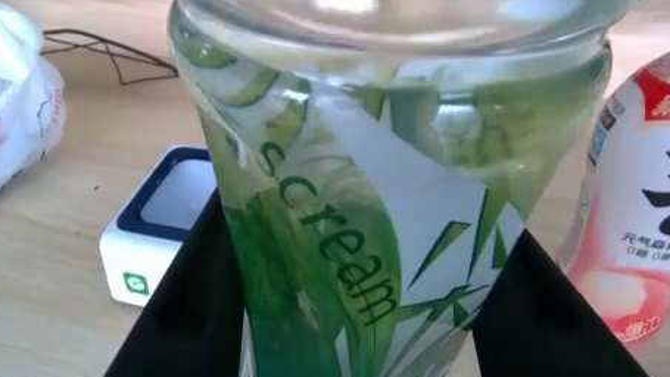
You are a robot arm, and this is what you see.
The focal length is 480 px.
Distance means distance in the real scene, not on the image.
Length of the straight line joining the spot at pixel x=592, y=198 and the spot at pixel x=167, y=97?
Approximately 48.7 centimeters.
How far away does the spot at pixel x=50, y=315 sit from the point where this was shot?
Approximately 32.5 centimeters.
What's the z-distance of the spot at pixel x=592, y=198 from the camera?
Approximately 24.3 centimeters.
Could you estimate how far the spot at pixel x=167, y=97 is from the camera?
Approximately 58.0 centimeters.
